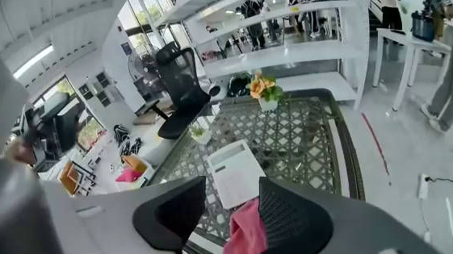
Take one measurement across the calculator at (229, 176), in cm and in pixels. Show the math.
Real size ≈ 12.6 cm
Endpoints: (213, 184), (259, 162)
Size in pixels = √((259 - 213)² + (184 - 162)²) = 51 px
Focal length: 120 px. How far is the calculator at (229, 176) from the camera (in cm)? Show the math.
Distance from the camera = focal length · real size / size in pixels = 120 · 12.6 / 51 = 29.6 cm
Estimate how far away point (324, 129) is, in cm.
31.5
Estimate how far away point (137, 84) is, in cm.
343.7
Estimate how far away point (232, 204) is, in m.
0.24
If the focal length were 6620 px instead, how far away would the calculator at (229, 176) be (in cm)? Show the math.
Distance from the camera = focal length · real size / size in pixels = 6620 · 12.6 / 51 = 1635.5 cm
